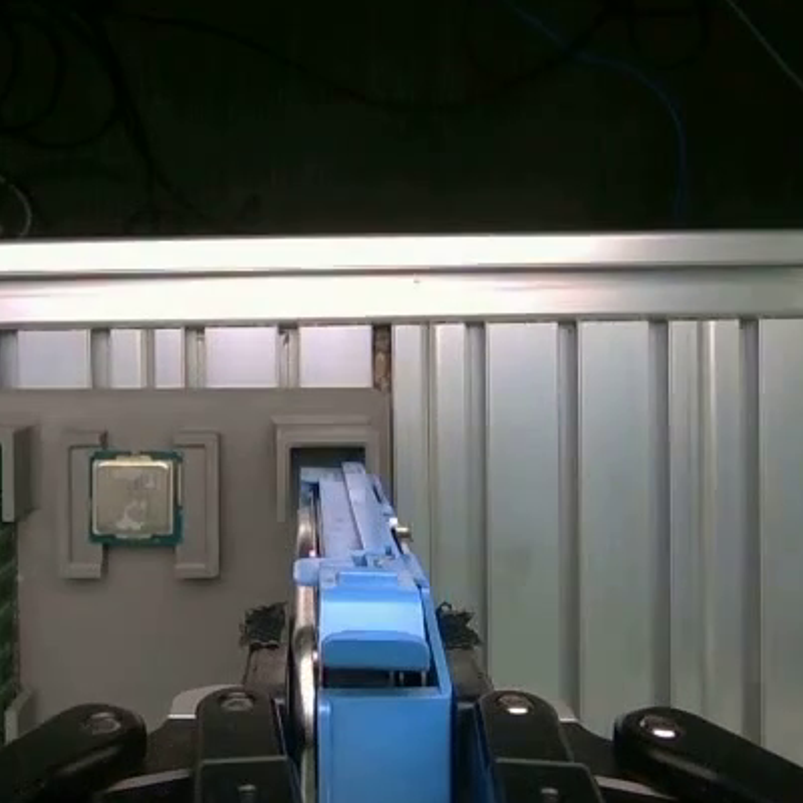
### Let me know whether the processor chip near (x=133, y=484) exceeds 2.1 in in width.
No

